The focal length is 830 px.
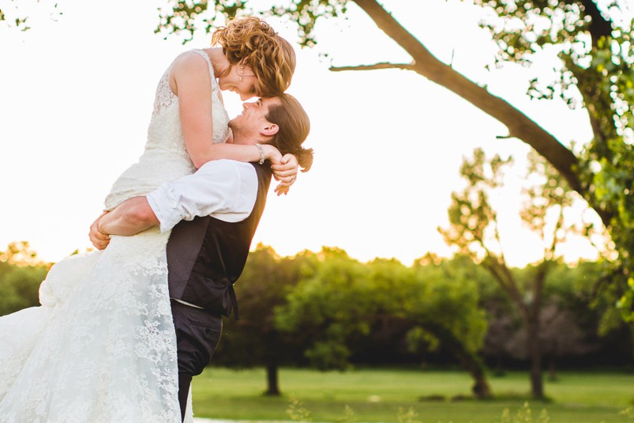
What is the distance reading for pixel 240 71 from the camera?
13.4 ft

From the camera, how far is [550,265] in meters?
40.4

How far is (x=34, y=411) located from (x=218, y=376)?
198 ft

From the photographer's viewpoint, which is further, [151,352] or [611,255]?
[611,255]

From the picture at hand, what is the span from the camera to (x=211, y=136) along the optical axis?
3941 millimetres

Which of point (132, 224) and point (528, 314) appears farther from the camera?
point (528, 314)

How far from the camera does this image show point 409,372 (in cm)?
7182

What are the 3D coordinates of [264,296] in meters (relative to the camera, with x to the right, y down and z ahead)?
(-2.75, 4.48, 43.84)

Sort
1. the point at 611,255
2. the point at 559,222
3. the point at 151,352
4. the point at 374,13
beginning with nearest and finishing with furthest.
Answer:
the point at 151,352 → the point at 611,255 → the point at 374,13 → the point at 559,222

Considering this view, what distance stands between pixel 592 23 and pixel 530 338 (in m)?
33.8

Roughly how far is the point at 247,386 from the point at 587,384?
24.6 m

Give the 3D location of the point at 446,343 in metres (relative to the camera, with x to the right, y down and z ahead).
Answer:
(6.52, 6.64, 41.36)

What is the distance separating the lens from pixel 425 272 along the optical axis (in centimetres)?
4237

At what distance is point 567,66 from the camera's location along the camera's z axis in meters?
8.47

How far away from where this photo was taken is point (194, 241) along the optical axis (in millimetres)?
3909

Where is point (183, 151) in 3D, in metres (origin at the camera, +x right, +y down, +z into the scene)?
(-0.64, -0.29, 4.06)

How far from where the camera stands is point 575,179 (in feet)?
28.9

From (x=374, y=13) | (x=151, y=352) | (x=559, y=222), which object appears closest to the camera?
(x=151, y=352)

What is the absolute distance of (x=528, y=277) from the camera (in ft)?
250

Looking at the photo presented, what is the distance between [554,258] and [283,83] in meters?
36.2

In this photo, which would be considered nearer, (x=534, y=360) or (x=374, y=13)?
(x=374, y=13)

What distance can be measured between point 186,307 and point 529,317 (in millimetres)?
37666

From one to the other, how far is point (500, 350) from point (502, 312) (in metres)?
3.68
